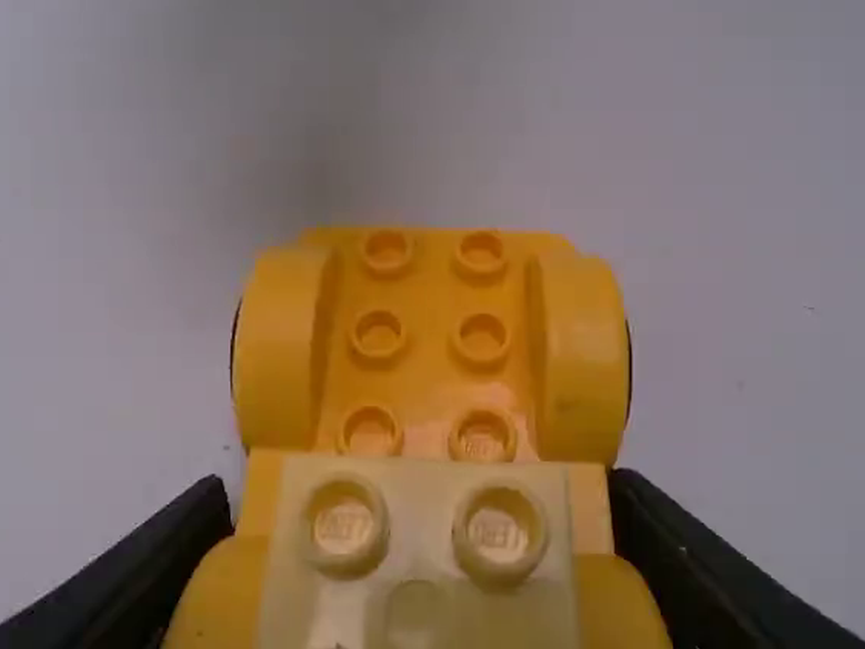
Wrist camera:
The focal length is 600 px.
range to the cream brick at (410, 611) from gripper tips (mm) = 30
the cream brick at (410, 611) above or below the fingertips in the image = below
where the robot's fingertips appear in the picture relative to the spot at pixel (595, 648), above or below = above
